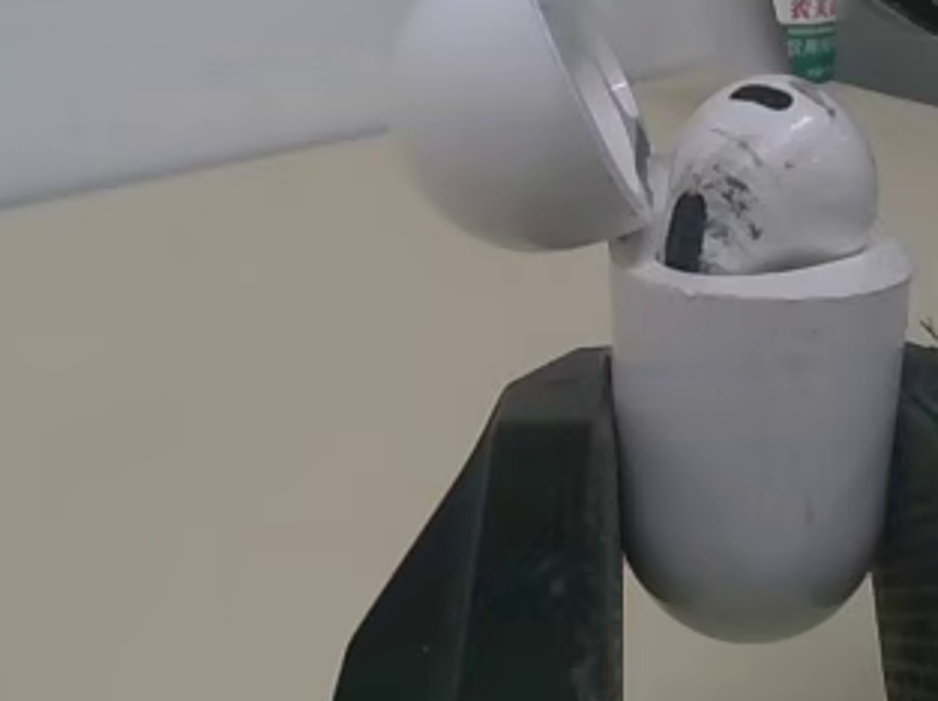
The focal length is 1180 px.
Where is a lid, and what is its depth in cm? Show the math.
Pixel: (513, 112)
Endpoints: (408, 156), (614, 66)
Apparent size = √((614 − 408)² + (156 − 66)²) = 225 px
Actual size ≈ 1.5 cm
Distance = focal length × actual size ÷ apparent size = 1180 × 1.5 ÷ 225 = 7.9 cm
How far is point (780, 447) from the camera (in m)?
0.08
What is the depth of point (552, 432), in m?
0.08
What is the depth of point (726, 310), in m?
0.07
